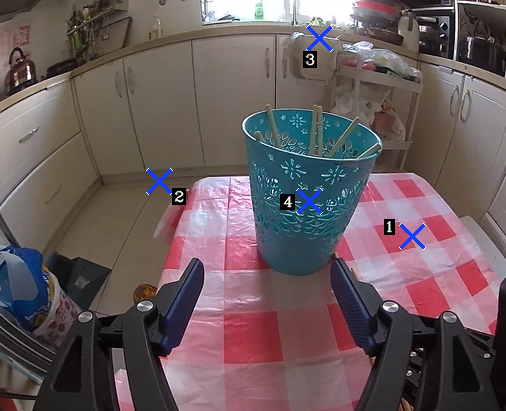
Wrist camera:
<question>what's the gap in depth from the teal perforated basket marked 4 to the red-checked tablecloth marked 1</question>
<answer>That's about 11 cm.</answer>
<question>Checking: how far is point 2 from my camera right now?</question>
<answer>122 cm, roughly.</answer>
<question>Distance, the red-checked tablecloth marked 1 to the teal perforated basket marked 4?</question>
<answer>Around 23 cm, point to point.</answer>
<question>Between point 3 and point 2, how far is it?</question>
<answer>It comes to 109 cm.</answer>
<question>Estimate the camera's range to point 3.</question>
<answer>Depth: 63 cm.</answer>
